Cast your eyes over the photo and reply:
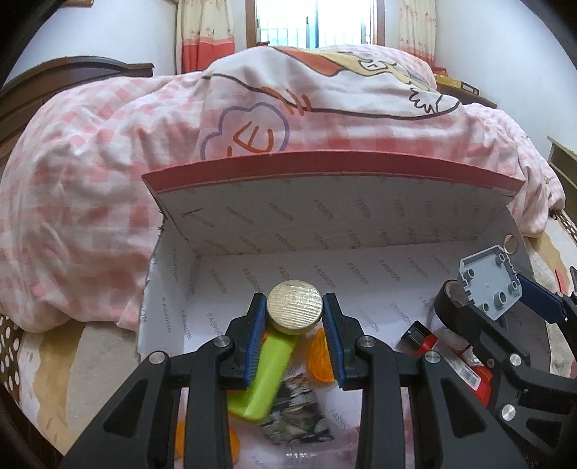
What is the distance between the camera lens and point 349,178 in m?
0.113

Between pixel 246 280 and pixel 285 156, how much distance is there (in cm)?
9.6

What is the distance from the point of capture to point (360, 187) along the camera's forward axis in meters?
0.118

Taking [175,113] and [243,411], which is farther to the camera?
[175,113]

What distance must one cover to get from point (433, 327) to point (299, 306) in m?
0.109

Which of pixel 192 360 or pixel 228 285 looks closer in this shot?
pixel 192 360

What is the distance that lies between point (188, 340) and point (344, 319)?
111 mm

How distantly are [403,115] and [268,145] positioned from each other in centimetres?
11.6

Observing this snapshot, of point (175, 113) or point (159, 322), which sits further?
point (175, 113)

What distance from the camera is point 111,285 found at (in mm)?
142

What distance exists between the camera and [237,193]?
117 millimetres

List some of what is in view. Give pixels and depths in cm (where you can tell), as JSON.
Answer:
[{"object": "pink checked quilt", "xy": [90, 187]}, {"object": "round gold disc", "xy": [295, 308], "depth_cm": 10.9}, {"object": "open cardboard box", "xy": [361, 230], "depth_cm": 15.6}]

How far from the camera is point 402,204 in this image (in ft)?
0.433

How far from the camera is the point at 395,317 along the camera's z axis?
0.139 m

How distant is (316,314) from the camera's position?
0.108 m

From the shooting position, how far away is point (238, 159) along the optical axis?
9.7 centimetres

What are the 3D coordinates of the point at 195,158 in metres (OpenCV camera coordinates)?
(-0.070, -0.060, 0.139)

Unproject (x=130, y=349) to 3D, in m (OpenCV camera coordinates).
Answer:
(-0.146, 0.096, 0.140)
